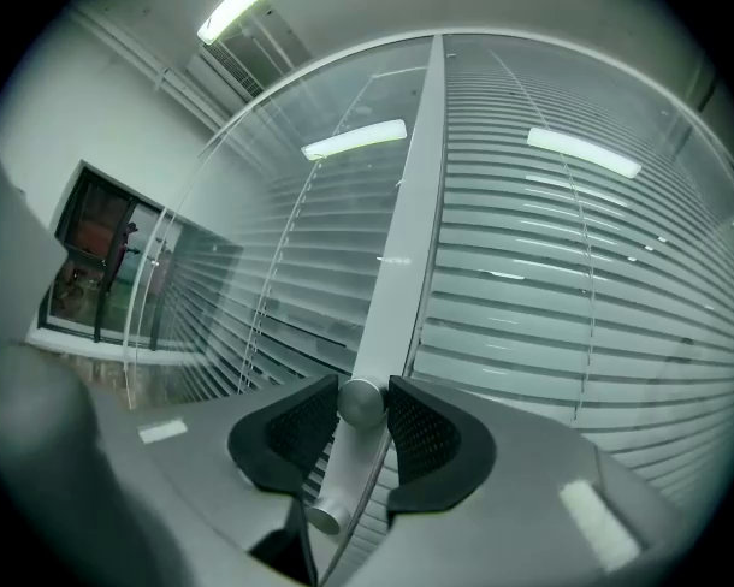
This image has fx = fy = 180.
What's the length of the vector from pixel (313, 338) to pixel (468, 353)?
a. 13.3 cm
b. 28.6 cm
a. 13.3 cm
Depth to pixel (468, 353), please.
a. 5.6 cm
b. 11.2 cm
b. 11.2 cm
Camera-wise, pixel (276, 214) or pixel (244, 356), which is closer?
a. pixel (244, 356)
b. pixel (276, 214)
a. pixel (244, 356)
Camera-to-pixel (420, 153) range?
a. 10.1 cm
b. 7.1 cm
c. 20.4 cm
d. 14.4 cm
d. 14.4 cm
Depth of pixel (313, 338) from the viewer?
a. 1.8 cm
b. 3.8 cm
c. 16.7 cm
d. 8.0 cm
c. 16.7 cm
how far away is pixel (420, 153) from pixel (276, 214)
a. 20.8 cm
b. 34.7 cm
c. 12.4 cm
a. 20.8 cm
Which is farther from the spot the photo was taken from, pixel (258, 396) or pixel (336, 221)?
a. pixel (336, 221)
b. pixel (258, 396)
a. pixel (336, 221)
